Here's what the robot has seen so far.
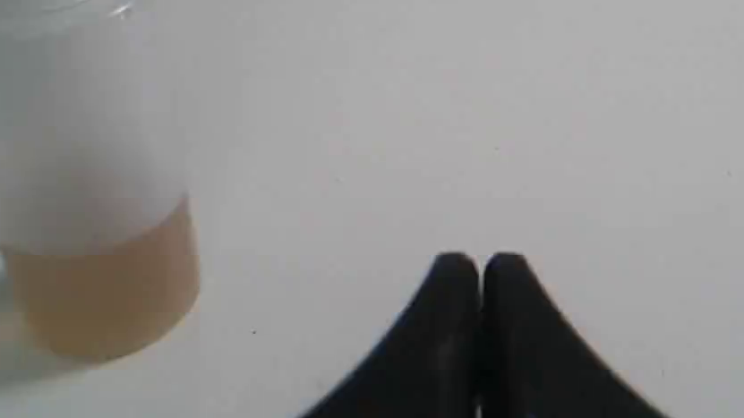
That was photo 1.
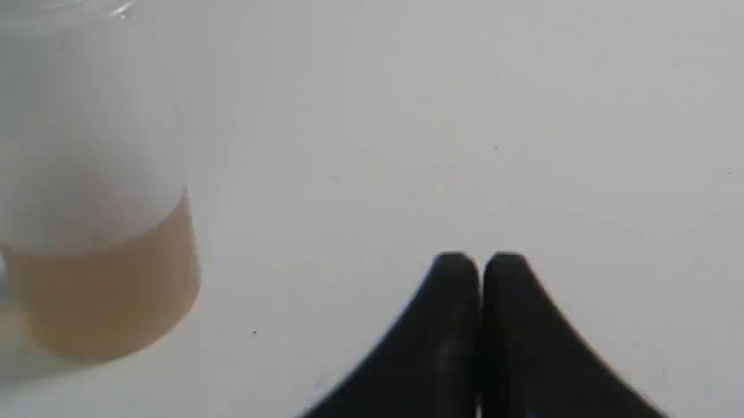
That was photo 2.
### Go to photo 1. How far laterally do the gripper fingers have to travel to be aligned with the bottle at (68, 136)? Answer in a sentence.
With respect to the gripper tips, the lateral displacement of the bottle at (68, 136) is 135 mm left.

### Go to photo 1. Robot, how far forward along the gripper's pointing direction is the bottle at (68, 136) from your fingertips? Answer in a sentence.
The forward offset of the bottle at (68, 136) from the gripper's fingertips along the approach axis is 151 mm.

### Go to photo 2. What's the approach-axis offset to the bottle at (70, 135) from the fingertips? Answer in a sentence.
Along the gripper's pointing direction, the bottle at (70, 135) lies ahead of the fingertips by 151 mm.

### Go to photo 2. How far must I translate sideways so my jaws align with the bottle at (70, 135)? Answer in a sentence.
The side offset from the fingertips to the bottle at (70, 135) works out to 134 mm left.

